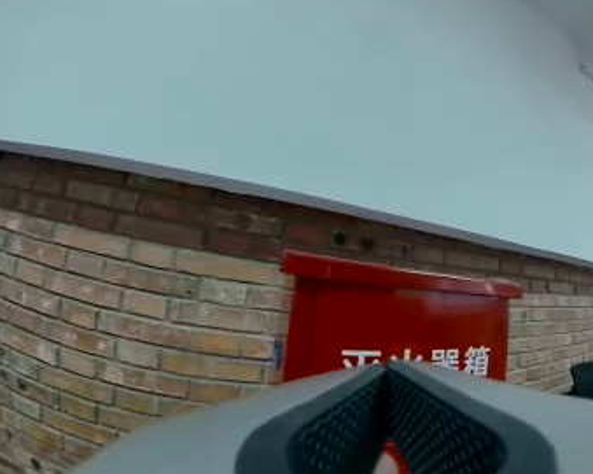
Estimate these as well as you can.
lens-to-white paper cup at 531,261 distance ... White paper cup not visible
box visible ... Y
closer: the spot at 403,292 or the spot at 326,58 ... The spot at 403,292
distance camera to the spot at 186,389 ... 599mm
